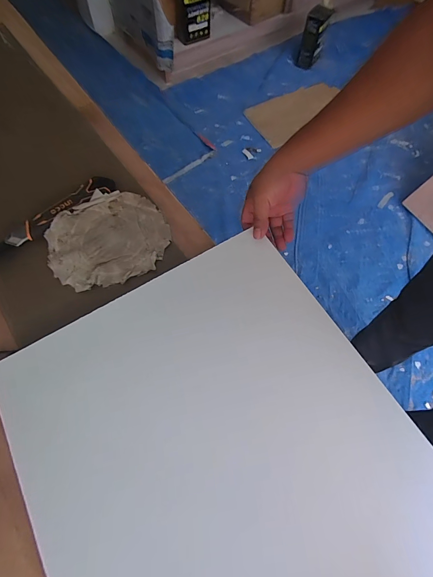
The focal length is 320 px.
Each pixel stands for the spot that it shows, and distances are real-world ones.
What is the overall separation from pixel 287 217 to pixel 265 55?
174.5cm

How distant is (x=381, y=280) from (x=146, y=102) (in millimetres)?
1397

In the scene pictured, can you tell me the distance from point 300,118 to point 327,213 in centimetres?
58.9

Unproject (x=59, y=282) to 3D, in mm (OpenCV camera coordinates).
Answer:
(-240, -9, 487)

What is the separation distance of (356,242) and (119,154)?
40.27 inches

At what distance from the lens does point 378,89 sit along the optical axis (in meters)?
0.342

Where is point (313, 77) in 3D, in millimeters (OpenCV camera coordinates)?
(538, -1170, 1764)

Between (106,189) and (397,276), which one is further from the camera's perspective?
(397,276)

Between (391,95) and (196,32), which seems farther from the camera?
(196,32)

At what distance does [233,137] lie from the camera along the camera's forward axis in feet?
5.027

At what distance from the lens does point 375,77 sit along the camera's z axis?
0.338 metres

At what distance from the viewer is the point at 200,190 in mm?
1397

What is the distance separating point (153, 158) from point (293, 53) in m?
1.032

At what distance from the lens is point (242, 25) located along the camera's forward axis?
5.724ft

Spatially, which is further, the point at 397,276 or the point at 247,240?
the point at 397,276

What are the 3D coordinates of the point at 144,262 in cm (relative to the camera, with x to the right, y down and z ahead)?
(-11.3, -4.2, 50.1)

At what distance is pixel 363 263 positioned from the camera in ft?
4.100

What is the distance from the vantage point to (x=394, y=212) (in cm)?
134.9

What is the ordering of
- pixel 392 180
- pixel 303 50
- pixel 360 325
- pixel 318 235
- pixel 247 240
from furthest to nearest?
pixel 303 50 > pixel 392 180 > pixel 318 235 > pixel 360 325 > pixel 247 240

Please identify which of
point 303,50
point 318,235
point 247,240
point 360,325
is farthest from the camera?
point 303,50

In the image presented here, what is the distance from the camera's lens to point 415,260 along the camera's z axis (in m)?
1.254

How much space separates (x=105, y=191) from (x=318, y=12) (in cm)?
167.1

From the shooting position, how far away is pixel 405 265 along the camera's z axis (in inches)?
49.11
